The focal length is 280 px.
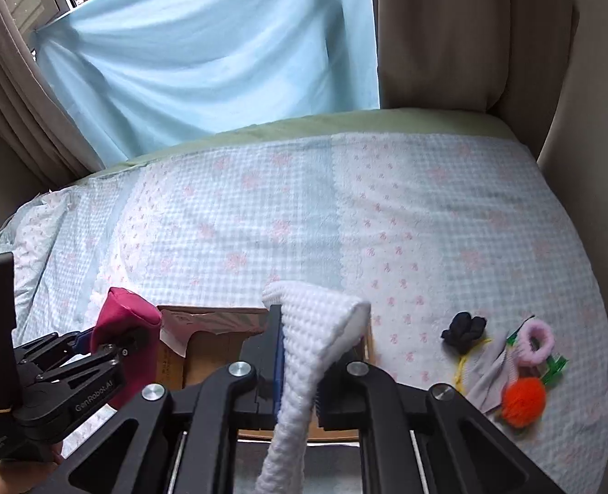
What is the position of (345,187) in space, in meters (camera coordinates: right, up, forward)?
(0.085, 0.121, 0.564)

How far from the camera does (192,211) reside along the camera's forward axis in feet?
2.036

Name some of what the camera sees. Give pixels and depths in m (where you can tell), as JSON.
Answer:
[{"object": "yellow cord", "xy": [459, 378]}, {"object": "orange pompom", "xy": [523, 402]}, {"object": "dark scrunchie", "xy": [463, 328], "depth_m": 0.343}, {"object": "green clip", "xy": [554, 365]}, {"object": "white waffle-weave cloth", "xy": [317, 324], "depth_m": 0.092}, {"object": "pink fluffy hair ring", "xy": [534, 340]}]

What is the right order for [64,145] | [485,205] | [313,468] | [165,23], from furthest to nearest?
[64,145] → [165,23] → [485,205] → [313,468]

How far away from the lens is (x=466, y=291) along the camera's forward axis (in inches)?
16.03

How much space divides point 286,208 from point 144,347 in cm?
42.3

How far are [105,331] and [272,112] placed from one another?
3.161 ft

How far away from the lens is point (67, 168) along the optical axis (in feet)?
2.900

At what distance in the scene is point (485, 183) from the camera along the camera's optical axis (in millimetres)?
501

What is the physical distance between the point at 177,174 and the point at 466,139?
77.1cm

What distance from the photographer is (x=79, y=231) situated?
2.277ft

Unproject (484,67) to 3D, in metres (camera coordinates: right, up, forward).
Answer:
(0.475, 0.463, 0.501)

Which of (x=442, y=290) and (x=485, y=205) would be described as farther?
(x=485, y=205)

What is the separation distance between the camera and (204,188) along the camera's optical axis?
652 millimetres

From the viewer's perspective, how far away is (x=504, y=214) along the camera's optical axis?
1.499 ft

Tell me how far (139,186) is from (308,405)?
0.851 meters

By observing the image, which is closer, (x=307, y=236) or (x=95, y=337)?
(x=95, y=337)

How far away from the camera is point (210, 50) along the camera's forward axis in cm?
71.9
